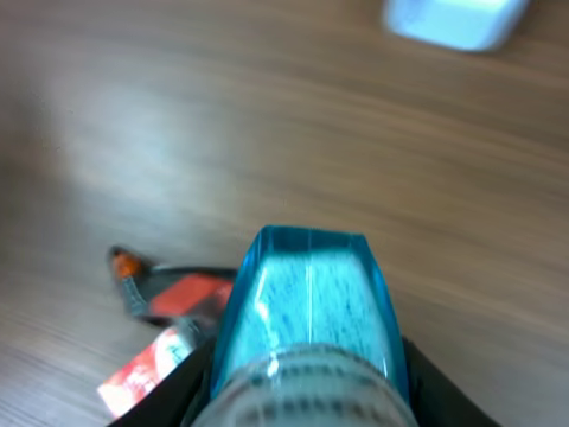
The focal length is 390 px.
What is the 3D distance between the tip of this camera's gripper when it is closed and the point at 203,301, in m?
0.219

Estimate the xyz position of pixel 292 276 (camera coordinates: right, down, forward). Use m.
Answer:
(0.002, 0.012, 0.073)

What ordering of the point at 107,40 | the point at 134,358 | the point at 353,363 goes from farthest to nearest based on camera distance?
1. the point at 107,40
2. the point at 134,358
3. the point at 353,363

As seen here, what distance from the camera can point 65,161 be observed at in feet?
1.186

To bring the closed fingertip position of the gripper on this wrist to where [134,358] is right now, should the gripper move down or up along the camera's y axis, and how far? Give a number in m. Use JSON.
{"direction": "down", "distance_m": 0.076}

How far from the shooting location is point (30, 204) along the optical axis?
1.179 feet

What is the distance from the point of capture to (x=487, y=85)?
0.324m

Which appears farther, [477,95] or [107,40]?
[107,40]

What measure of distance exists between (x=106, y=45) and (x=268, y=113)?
175 mm

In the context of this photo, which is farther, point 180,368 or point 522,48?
point 522,48

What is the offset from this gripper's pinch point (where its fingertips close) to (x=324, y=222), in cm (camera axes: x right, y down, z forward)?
(2.8, -2.7, 22.9)

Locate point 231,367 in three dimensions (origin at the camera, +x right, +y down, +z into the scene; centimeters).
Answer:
(-0.9, 2.7, 6.8)

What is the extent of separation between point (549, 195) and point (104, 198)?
381 millimetres

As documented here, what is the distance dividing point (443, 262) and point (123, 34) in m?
0.360

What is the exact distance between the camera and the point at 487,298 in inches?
11.71

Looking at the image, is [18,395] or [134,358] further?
[18,395]

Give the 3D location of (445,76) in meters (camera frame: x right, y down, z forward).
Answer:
(0.142, -0.121, 0.330)

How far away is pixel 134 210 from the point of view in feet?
1.135

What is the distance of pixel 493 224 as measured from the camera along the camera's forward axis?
305 millimetres

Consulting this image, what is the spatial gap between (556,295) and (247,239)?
0.834 ft

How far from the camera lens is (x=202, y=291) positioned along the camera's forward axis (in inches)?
11.93

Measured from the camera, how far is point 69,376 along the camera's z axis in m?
0.331

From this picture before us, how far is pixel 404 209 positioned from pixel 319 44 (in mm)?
169

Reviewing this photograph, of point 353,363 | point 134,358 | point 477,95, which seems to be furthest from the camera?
point 477,95

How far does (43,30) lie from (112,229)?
0.215 metres

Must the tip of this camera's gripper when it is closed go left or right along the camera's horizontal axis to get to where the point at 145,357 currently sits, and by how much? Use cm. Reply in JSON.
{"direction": "left", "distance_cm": 11.0}

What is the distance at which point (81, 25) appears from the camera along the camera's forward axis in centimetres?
38.3
